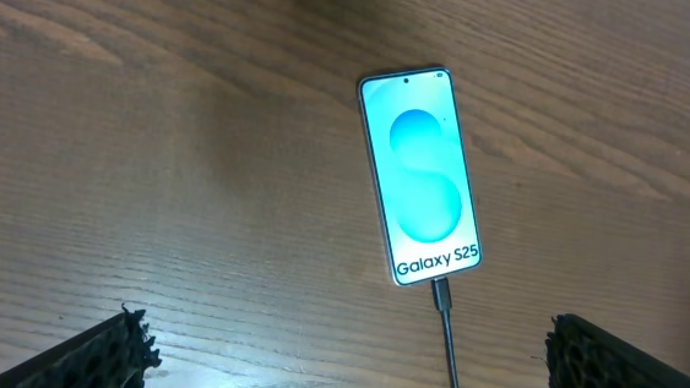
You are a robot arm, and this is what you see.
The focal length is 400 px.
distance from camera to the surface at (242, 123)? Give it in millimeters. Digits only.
255

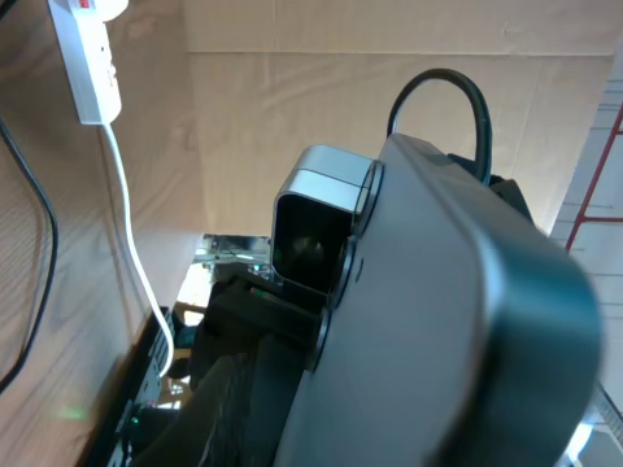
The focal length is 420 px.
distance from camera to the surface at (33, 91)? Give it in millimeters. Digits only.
342

